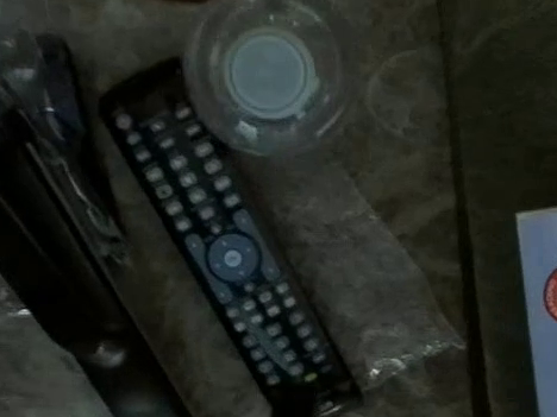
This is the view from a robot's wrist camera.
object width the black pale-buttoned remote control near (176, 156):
4.4 centimeters
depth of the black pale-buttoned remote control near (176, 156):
43.4 centimeters
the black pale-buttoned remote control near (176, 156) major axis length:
20.2 centimeters
